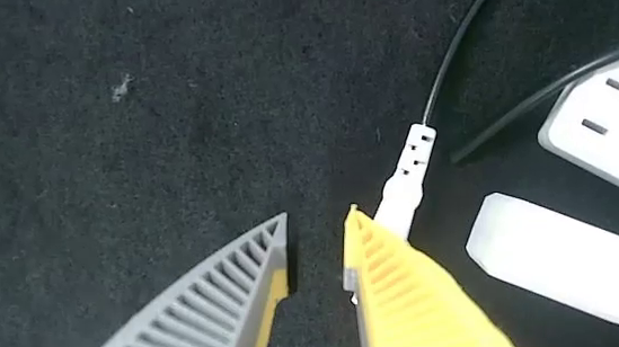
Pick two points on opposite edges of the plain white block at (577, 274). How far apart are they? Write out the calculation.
Real size ≈ 2.1 cm
Endpoints: (566, 304), (595, 226)
Apparent size = sqrt((595 - 566)^2 + (304 - 226)^2) = 83 px
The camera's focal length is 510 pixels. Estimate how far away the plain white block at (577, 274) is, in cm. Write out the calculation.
Distance from the camera = focal length * real size / apparent size = 510 * 2.1 / 83 = 12.9 cm
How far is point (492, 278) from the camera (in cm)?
15.9
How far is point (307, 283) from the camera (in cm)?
16.4
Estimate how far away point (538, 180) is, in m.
0.156
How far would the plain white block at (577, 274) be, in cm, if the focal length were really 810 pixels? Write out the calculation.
Distance from the camera = focal length * real size / apparent size = 810 * 2.1 / 83 = 20.5 cm
